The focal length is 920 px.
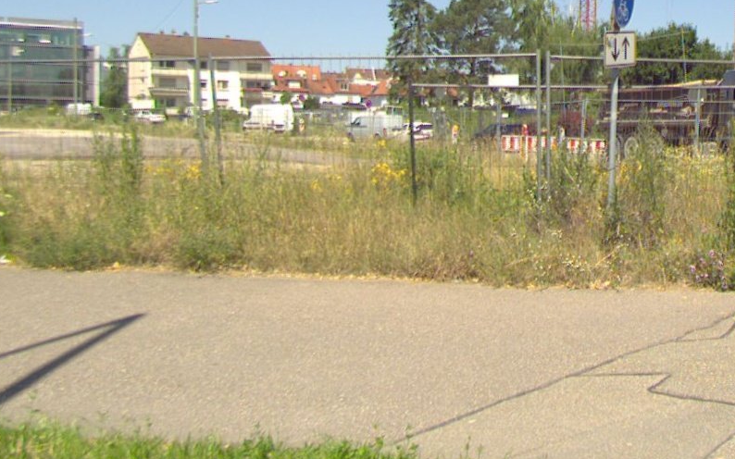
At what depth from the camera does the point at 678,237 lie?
327 inches

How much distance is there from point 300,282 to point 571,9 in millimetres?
64185

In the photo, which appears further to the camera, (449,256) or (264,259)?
(264,259)

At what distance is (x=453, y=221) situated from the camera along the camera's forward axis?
8.53 meters

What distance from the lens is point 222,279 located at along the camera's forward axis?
8373 mm

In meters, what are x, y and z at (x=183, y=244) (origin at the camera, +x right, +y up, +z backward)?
(-1.53, -0.11, -8.39)

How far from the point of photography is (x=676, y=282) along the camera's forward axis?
751cm

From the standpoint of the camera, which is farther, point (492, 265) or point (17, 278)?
point (17, 278)

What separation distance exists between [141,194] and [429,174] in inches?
114

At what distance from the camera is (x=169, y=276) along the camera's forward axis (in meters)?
8.45

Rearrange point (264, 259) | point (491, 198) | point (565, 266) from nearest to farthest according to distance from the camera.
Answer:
point (565, 266), point (264, 259), point (491, 198)

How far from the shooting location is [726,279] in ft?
23.8

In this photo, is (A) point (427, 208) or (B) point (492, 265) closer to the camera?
(B) point (492, 265)

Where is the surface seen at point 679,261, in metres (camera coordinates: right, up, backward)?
(2.69, -0.29, -7.67)

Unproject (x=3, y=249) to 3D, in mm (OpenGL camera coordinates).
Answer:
(-3179, -143, -9030)

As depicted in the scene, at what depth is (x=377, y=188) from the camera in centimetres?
1084

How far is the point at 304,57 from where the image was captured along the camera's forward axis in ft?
30.4

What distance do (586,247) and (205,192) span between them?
3.73 m

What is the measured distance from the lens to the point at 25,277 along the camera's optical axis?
858 centimetres

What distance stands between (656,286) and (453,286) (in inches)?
66.8

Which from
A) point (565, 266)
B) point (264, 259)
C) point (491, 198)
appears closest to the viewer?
point (565, 266)

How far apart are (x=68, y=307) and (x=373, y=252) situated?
2409 mm

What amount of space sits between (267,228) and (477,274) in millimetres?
2071
